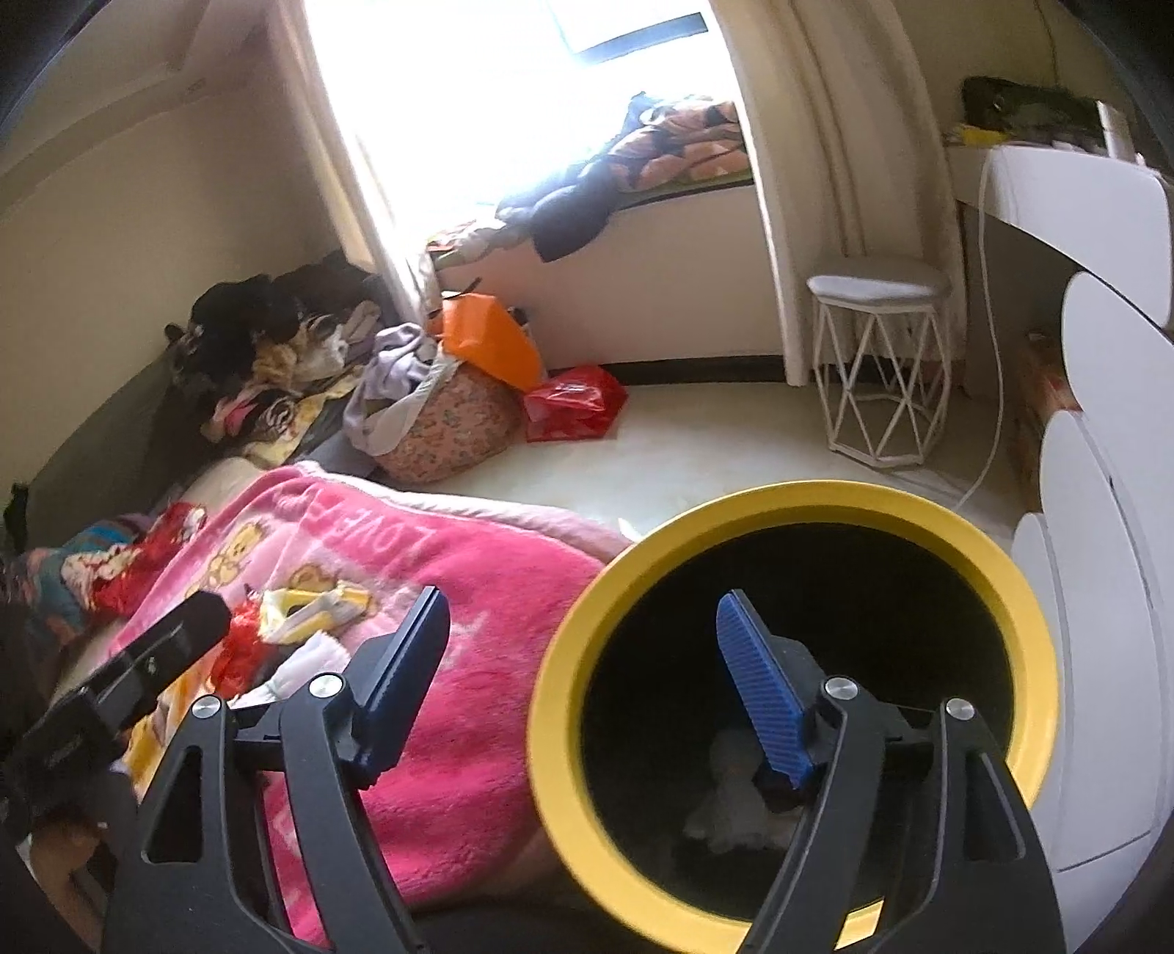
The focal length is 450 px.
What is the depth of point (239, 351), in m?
1.317
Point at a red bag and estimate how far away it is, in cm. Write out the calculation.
Pixel: (577, 405)
Edges: (524, 408), (626, 398)
Apparent size = sqrt((626 - 524)^2 + (408 - 398)^2) = 102 px
True size ≈ 36.0 cm
Depth = focal length * true size / apparent size = 450 * 36.0 / 102 = 158.8 cm
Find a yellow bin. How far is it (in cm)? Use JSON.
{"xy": [902, 597], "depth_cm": 22.9}
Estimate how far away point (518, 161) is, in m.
1.518
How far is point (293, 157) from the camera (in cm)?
168.5
